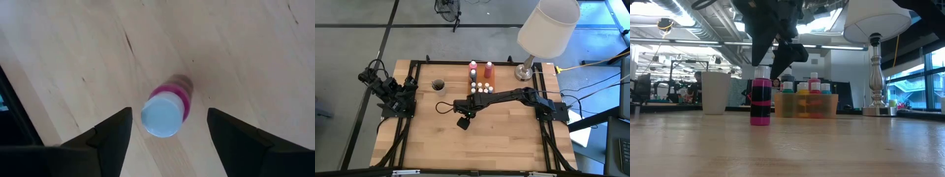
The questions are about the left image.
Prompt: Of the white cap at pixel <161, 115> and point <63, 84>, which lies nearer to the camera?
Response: The white cap at pixel <161, 115>.

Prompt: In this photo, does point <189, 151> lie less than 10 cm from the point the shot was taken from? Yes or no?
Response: No.

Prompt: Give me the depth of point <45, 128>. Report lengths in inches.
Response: 10.7 in.

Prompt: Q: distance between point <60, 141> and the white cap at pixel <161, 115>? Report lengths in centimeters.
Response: 24.7 cm.

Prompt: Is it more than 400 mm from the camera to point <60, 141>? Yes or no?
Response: No.

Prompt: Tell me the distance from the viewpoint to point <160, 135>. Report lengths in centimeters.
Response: 10.4 cm.

